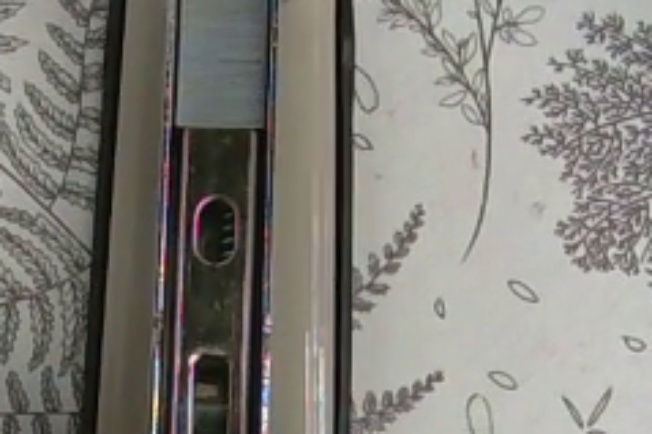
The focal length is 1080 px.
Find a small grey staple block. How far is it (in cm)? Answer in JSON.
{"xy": [222, 64], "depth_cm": 14.3}
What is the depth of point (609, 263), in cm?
18.4
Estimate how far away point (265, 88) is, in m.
0.143
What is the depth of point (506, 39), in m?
0.186
